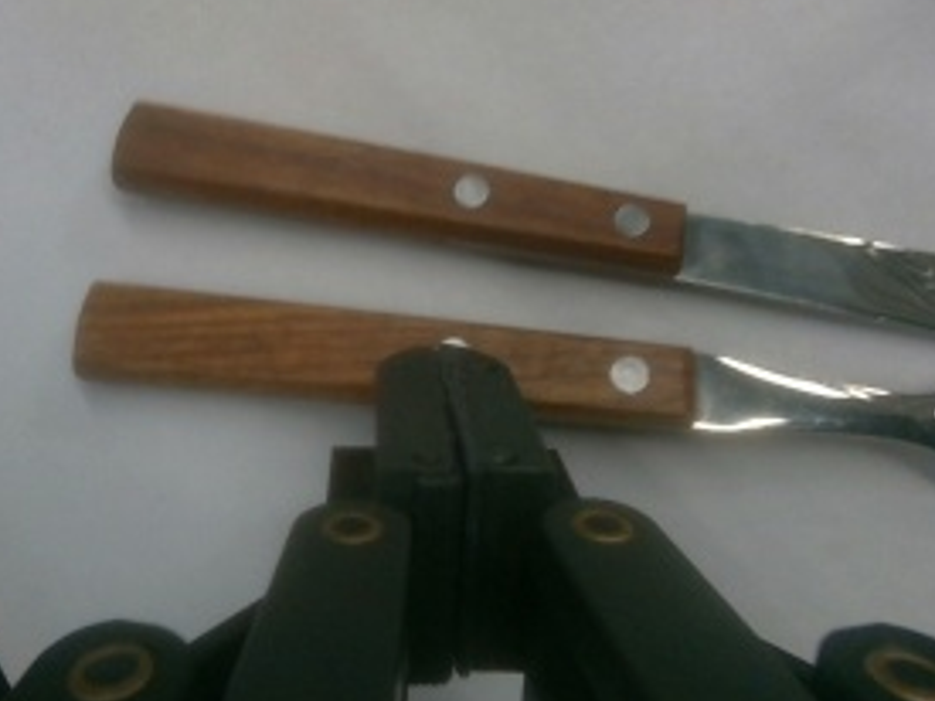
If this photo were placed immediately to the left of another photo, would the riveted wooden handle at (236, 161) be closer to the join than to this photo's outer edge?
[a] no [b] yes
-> a
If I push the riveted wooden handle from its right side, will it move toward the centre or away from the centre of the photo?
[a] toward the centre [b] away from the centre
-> b
